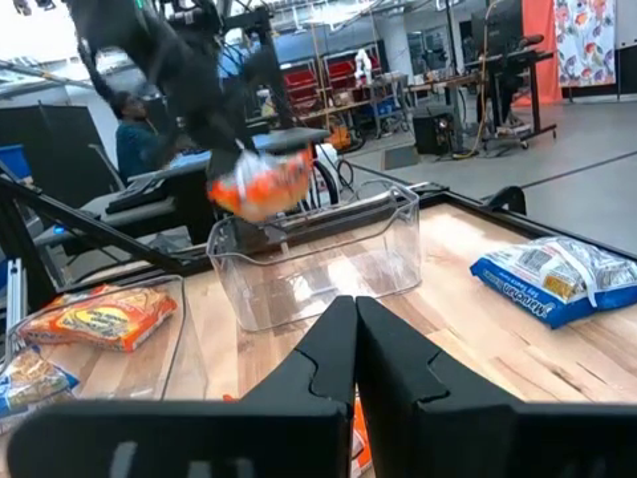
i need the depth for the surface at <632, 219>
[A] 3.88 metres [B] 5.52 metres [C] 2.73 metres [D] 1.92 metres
C
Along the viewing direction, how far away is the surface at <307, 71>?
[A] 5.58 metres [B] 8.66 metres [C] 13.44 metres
A
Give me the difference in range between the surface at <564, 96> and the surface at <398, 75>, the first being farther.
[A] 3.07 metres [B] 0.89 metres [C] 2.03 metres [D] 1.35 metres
B
